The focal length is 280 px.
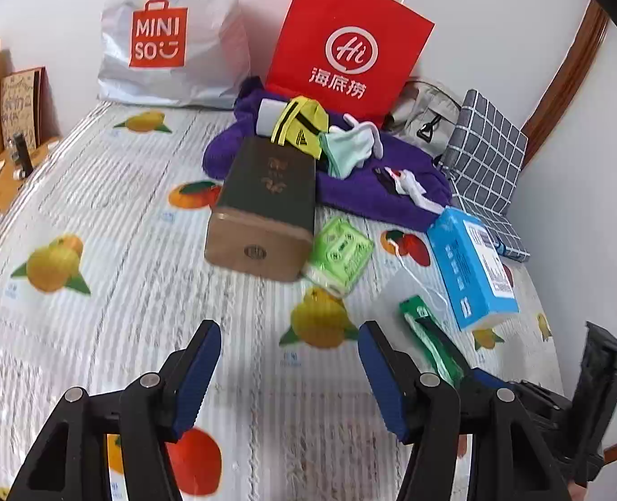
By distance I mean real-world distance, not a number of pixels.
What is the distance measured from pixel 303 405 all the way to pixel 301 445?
0.106 ft

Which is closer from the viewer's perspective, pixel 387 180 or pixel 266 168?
pixel 266 168

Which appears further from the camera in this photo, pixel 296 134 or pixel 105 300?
pixel 296 134

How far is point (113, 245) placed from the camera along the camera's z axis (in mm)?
201

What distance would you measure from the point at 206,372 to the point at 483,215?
0.597 meters

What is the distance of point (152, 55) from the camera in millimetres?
256

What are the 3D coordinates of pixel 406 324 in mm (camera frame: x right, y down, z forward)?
(103, 76, 269)

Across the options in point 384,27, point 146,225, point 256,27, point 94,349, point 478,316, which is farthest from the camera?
point 256,27

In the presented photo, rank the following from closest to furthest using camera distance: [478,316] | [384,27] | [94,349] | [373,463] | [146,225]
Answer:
1. [94,349]
2. [373,463]
3. [146,225]
4. [478,316]
5. [384,27]

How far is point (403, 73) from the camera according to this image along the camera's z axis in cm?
38.7

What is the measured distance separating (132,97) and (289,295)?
38.2 cm

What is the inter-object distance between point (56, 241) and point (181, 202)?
13.6 cm

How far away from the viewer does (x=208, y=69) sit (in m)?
0.306

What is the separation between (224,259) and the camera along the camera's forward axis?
223 mm

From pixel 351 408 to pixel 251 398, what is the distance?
0.266ft

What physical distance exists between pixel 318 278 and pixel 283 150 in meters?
0.129

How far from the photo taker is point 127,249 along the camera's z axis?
0.205 m

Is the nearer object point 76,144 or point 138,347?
point 138,347

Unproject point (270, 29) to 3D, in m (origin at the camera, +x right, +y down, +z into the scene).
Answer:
(-0.063, -0.422, 0.400)

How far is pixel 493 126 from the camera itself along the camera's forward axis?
429 mm

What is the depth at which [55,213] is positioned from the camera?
0.189 m

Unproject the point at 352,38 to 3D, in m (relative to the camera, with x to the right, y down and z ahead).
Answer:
(0.075, -0.333, 0.338)

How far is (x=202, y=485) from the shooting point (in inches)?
4.86
